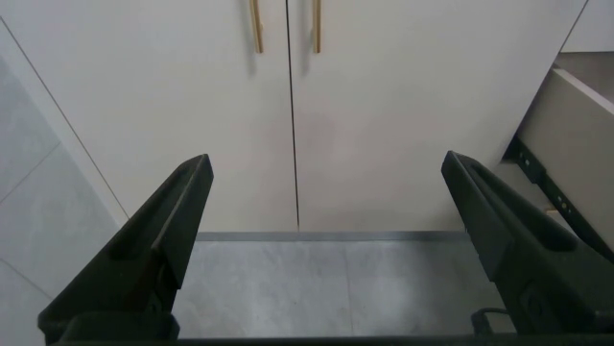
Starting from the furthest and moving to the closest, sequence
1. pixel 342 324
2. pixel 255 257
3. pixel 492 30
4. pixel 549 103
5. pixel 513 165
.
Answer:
1. pixel 255 257
2. pixel 342 324
3. pixel 513 165
4. pixel 549 103
5. pixel 492 30

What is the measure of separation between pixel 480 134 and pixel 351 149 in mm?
243

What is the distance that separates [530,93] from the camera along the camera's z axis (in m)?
0.530

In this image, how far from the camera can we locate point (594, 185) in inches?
17.59

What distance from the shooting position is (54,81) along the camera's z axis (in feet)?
1.676

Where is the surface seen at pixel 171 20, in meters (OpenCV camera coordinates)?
(-0.194, -0.225, 0.448)

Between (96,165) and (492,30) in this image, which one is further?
(96,165)

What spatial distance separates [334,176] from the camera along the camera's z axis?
667 millimetres

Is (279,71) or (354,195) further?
(354,195)

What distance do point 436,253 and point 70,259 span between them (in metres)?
0.880

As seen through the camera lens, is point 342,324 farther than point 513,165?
Yes

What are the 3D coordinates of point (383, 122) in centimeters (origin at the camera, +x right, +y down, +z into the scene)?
(14.1, -9.9, 57.2)

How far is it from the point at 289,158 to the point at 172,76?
25.5 centimetres

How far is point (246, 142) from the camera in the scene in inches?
23.74

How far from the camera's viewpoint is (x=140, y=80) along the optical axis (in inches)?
20.13

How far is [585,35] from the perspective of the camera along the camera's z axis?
46.5 cm

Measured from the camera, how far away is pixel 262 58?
1.602 ft

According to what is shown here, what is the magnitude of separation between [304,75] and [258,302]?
22.63 inches

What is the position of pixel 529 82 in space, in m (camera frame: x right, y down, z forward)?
(0.373, -0.158, 0.517)

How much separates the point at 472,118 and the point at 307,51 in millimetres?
325

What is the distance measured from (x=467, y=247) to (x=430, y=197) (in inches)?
11.21

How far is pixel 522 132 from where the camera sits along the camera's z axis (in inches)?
23.49

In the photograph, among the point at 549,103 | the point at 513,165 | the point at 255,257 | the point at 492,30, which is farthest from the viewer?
the point at 255,257
